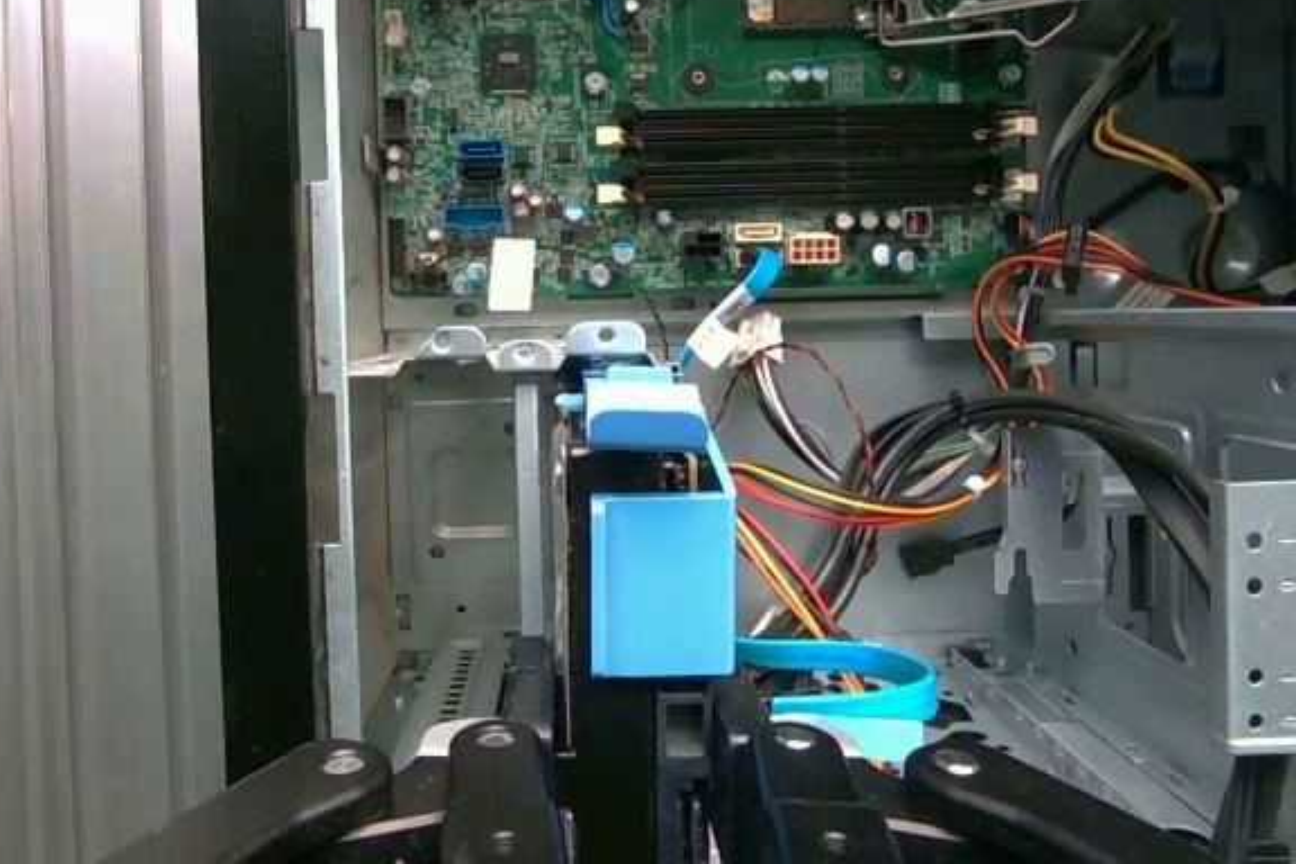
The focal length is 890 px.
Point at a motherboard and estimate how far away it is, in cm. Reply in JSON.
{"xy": [703, 25], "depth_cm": 33.8}
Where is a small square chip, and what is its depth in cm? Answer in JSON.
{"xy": [509, 55], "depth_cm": 33.7}
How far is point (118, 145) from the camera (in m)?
0.36
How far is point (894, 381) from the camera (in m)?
0.35
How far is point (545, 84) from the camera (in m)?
0.34
